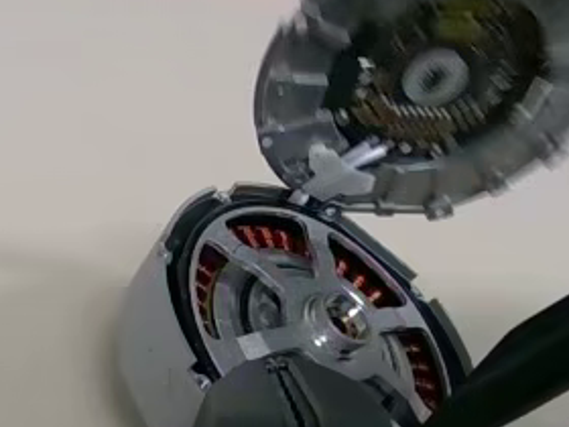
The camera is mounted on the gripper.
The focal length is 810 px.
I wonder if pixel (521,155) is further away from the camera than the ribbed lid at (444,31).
Yes.
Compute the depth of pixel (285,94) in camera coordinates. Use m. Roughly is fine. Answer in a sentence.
Seen from the camera, pixel (285,94) lies at a depth of 0.18 meters.
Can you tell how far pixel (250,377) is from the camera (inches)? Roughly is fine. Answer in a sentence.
Along the camera's viewing axis, pixel (250,377) is 3 inches out.
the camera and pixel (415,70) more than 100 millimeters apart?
Yes.
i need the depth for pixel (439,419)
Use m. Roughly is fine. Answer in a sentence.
Pixel (439,419) lies at roughly 0.18 meters from the camera.
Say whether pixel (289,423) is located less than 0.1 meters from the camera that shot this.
Yes.
